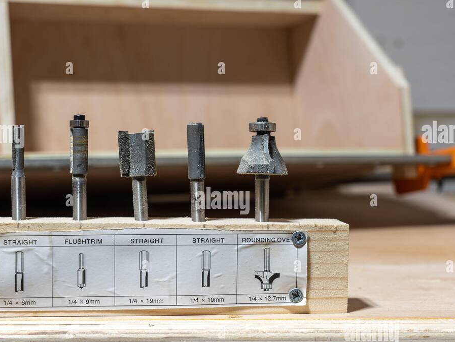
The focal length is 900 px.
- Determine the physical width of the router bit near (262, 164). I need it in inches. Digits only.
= 0.9
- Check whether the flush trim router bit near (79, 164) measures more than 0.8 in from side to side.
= No
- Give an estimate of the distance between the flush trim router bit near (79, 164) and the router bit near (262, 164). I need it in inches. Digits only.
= 3.5
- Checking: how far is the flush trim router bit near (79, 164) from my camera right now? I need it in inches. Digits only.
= 17.5
